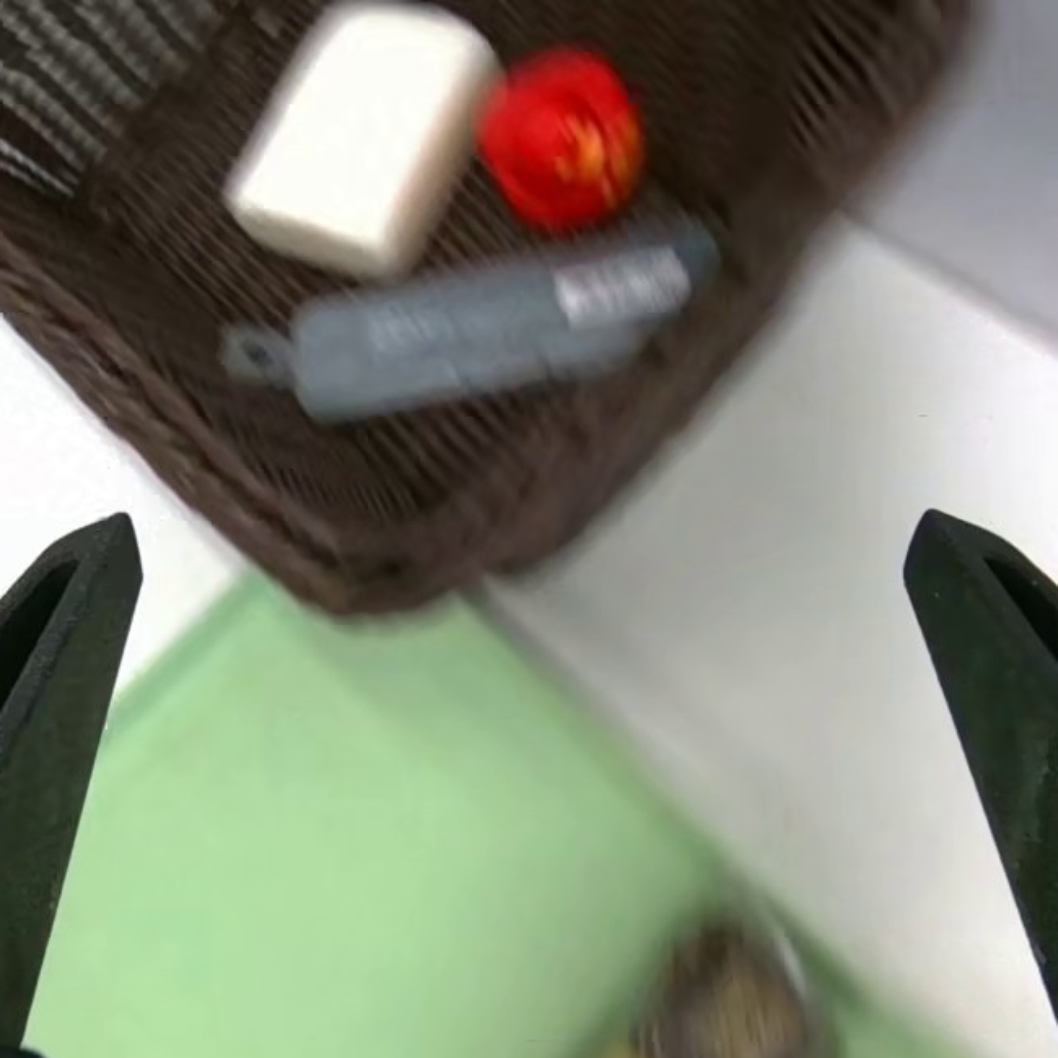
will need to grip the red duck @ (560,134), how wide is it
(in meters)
My estimate is 0.046 meters.

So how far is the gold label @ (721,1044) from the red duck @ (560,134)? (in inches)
My estimate is 9.8 inches.

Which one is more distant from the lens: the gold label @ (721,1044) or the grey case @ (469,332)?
Farther: the grey case

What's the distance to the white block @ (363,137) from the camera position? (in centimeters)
About 32.6 centimeters.

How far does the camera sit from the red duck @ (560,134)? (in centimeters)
Close to 31.0 centimeters.

